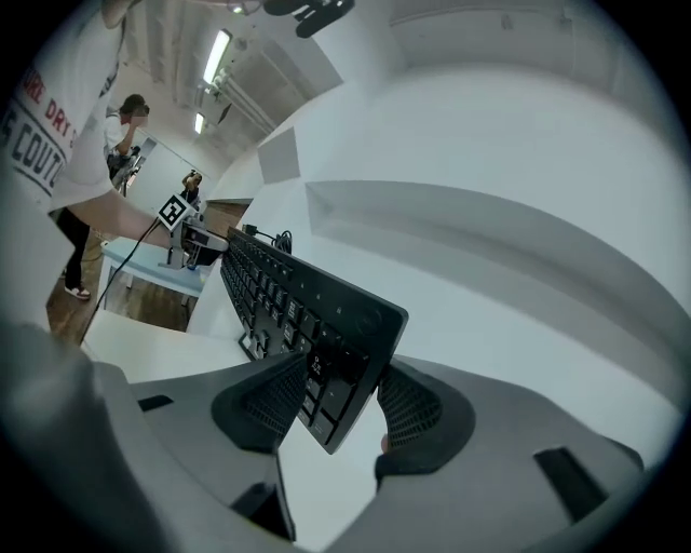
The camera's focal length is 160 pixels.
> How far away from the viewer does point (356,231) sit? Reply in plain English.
0.591 m, roughly.
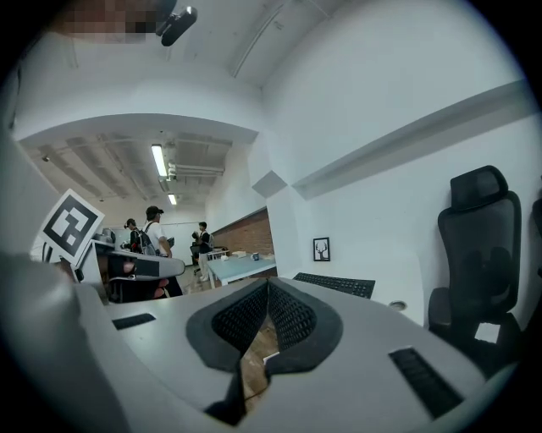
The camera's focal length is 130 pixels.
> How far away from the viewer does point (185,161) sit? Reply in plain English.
2.736 m, roughly.
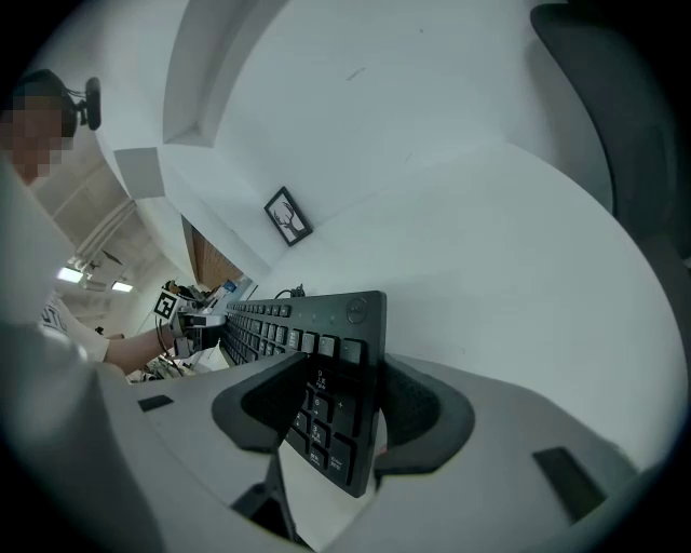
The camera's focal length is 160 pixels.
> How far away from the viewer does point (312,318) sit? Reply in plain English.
0.110 m, roughly.
